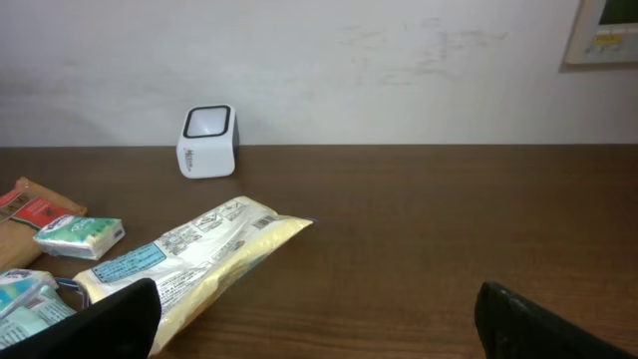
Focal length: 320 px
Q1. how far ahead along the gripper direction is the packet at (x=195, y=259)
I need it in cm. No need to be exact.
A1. approx. 20 cm

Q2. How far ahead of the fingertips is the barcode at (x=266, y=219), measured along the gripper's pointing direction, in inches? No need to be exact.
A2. approx. 9 in

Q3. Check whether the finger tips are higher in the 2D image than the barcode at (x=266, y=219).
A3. no

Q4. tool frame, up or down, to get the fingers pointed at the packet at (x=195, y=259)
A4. down

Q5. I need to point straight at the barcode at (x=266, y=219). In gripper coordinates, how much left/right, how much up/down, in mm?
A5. left: 57 mm and down: 121 mm

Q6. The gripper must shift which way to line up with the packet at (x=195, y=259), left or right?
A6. left

